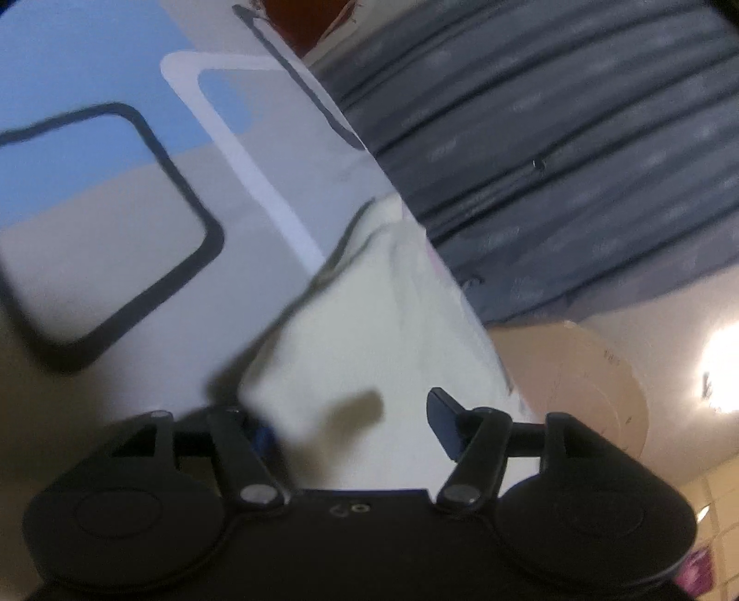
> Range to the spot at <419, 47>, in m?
0.840 metres.
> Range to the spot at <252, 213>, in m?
0.152 metres.
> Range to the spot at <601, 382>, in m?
1.306 metres.
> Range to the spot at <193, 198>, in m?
0.126 metres.
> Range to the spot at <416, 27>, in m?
0.811 metres.
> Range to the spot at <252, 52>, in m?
0.214 metres.
